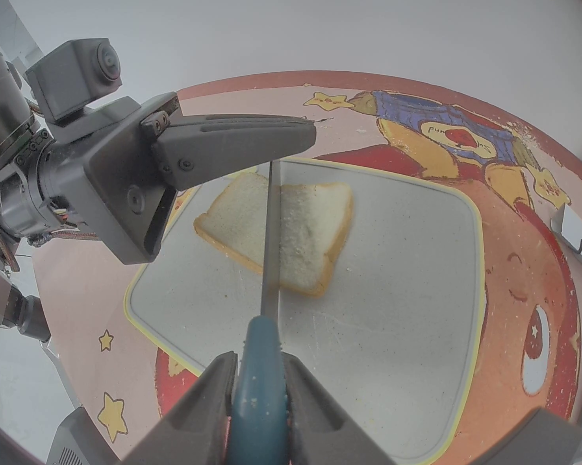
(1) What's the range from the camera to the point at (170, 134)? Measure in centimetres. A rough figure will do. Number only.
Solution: 8
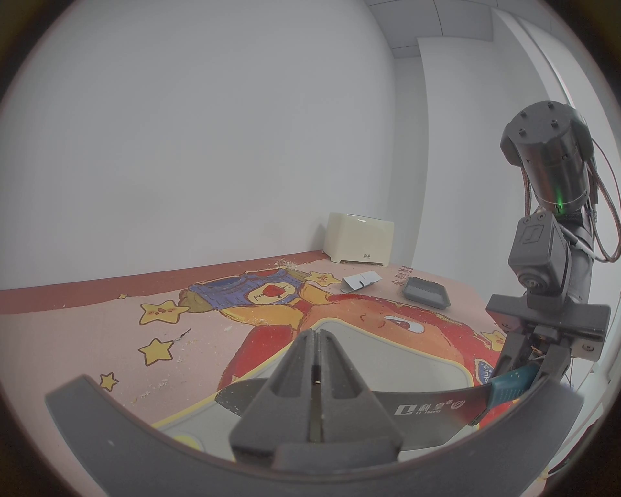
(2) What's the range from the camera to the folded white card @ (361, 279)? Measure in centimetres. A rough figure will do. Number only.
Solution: 34
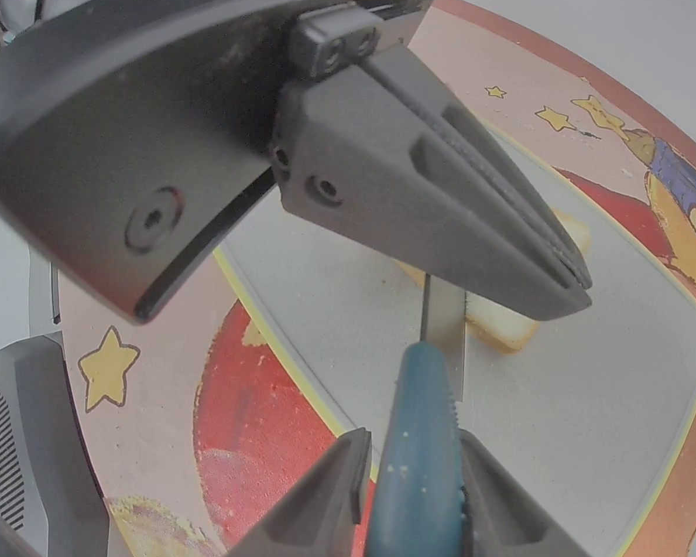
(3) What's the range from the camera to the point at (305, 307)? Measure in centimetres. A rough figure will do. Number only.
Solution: 14
